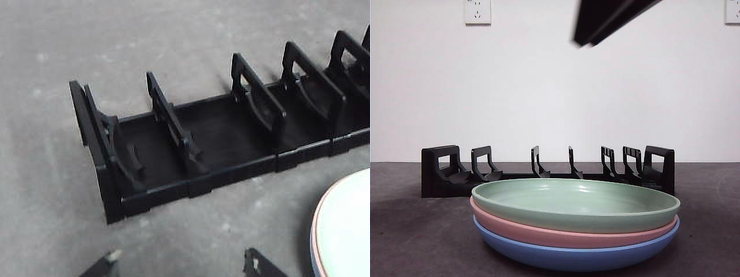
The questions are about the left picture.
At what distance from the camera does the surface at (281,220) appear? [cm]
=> 39.3 cm
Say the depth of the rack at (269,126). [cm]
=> 42.4 cm
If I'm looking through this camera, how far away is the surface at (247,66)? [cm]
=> 42.0 cm
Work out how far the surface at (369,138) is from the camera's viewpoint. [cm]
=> 46.1 cm
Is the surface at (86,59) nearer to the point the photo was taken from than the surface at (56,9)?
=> Yes
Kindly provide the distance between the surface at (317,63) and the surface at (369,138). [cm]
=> 14.8 cm
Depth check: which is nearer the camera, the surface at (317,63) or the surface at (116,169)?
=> The surface at (116,169)
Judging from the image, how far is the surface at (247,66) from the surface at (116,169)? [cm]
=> 17.0 cm
